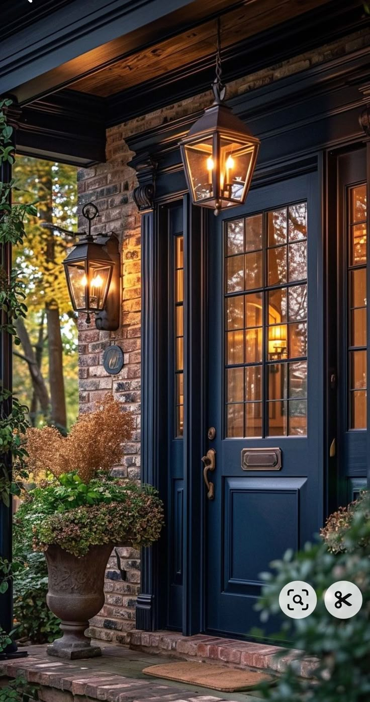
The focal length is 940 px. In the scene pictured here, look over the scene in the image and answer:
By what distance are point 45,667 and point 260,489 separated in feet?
4.66

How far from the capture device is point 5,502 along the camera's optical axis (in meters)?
4.89

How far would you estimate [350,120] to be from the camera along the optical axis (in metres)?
4.47

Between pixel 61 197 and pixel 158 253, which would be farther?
pixel 61 197

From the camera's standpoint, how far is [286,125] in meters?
4.84

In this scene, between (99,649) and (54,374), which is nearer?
(99,649)

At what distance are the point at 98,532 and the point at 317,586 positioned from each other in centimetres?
317

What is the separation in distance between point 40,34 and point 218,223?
140 cm

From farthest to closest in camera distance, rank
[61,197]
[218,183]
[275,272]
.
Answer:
[61,197] > [275,272] > [218,183]

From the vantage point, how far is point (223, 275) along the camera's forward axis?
5.30m

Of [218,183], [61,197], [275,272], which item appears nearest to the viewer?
[218,183]

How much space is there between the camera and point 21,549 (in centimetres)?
596

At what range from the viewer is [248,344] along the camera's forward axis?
512 cm

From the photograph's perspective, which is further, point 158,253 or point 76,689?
point 158,253

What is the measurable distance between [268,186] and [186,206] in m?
0.61

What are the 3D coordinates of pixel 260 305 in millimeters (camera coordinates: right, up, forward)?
(403, 245, 5059)

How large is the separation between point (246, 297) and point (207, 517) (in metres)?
1.24

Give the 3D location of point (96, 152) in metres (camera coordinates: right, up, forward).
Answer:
(-0.58, 1.30, 6.21)

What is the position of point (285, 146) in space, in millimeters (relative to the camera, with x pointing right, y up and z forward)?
(519, 1050, 4855)

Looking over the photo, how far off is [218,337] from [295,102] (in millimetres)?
1341

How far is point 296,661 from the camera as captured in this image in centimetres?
210

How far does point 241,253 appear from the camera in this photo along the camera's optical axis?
5.20m

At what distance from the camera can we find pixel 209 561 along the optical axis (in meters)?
5.21
